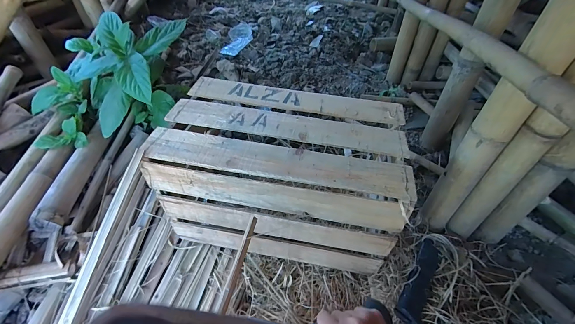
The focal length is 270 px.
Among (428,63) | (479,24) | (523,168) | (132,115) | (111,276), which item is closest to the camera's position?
(523,168)

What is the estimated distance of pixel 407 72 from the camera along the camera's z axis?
1443mm

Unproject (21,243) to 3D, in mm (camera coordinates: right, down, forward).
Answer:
(-738, 227, 748)

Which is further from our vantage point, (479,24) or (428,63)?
(428,63)

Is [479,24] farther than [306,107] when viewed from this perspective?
Yes

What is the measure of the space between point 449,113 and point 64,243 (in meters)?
1.39

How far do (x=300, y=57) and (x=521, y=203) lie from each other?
1305mm

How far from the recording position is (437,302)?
0.67m

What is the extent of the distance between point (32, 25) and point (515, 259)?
6.847 ft

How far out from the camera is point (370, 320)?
14.04 inches

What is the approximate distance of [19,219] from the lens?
2.418 ft

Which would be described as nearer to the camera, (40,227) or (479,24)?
(40,227)

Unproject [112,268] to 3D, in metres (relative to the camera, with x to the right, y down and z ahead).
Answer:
(-0.490, 0.298, 0.754)

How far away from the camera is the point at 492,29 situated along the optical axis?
2.768 ft

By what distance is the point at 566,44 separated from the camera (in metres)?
0.47

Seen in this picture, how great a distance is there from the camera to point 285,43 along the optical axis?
69.61 inches

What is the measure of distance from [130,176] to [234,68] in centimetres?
104.5

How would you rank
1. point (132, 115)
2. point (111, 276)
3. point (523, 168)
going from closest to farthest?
1. point (523, 168)
2. point (111, 276)
3. point (132, 115)

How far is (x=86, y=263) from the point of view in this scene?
49.2 centimetres

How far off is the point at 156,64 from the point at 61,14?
772mm

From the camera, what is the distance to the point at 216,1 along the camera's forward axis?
2217 mm

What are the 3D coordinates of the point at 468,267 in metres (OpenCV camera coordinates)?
(0.510, 0.298, 0.760)

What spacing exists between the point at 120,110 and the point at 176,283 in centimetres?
58.4
